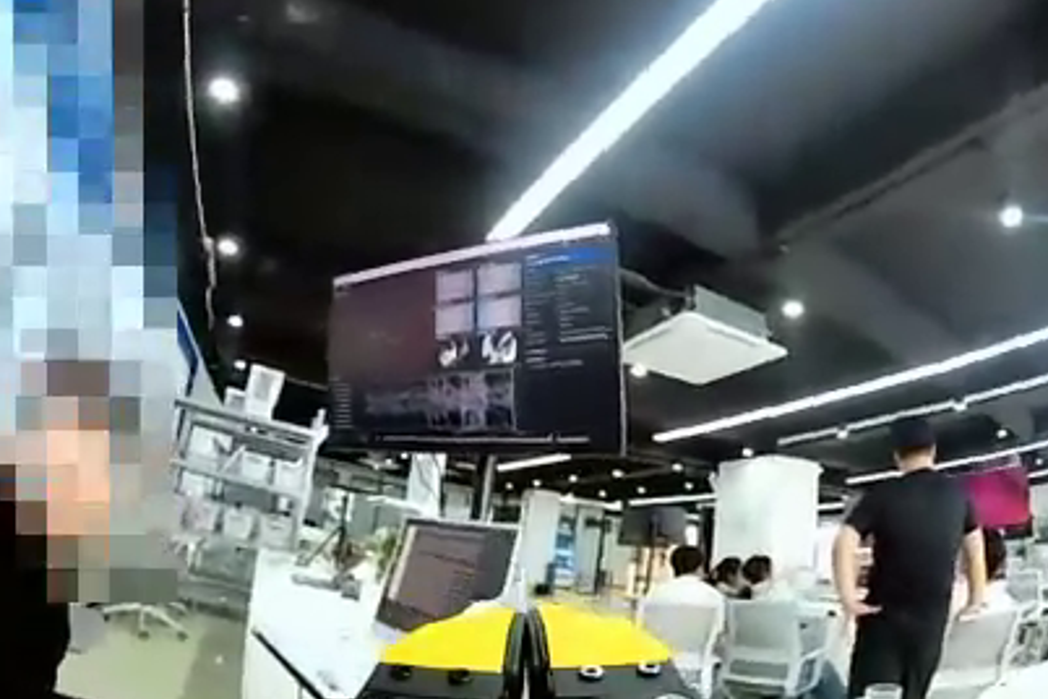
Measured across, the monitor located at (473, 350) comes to 33.5 cm.
